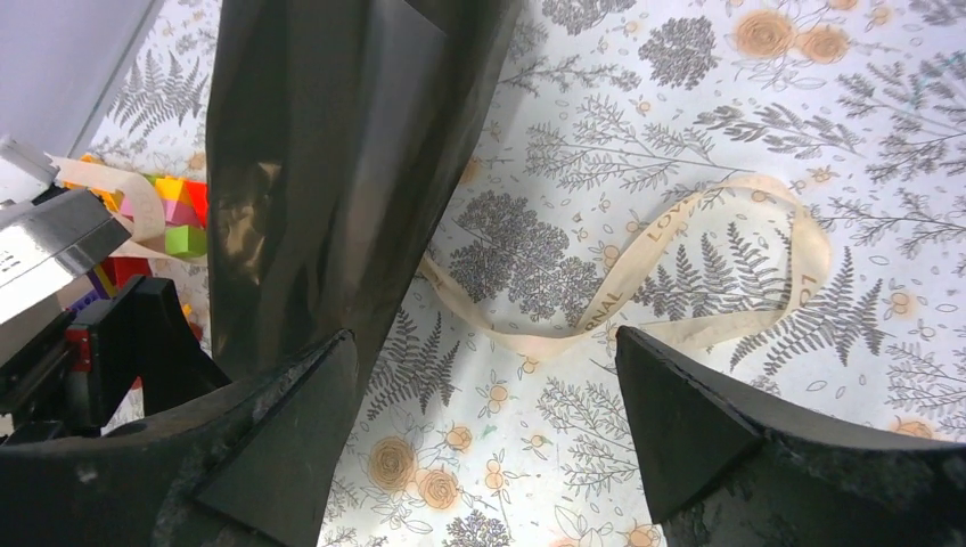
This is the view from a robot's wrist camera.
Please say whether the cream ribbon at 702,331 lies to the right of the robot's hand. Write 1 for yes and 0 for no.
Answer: 1
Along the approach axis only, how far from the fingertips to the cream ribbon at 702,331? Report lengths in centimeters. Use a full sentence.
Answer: Along where the gripper points, the separation between its tips and the cream ribbon at 702,331 is 10.3 centimeters.
